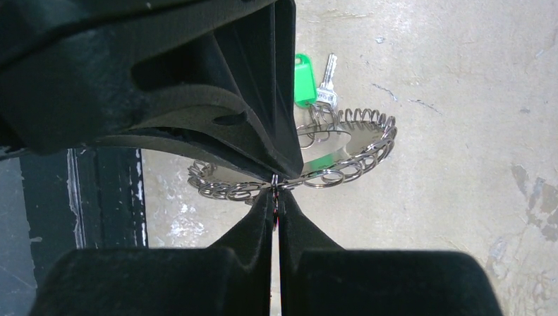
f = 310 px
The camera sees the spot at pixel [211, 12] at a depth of 5.9 cm.
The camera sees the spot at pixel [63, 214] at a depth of 28.9 cm.
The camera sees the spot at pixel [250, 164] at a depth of 12.2 cm.
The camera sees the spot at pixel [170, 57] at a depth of 6.7 cm.
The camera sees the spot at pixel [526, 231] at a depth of 30.5 cm.
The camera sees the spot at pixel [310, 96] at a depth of 26.8 cm.
